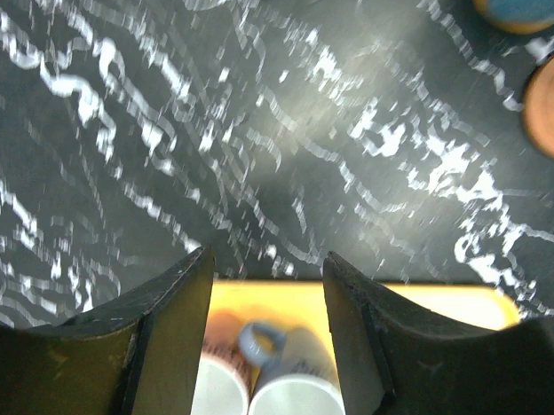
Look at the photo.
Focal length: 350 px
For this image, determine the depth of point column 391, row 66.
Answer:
~27.5 cm
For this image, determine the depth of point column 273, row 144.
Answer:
~29.1 cm
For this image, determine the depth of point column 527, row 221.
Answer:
~28.7 cm
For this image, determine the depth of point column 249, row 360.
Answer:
~25.0 cm
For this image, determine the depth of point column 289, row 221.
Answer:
~30.0 cm
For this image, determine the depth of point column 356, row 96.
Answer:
~28.0 cm
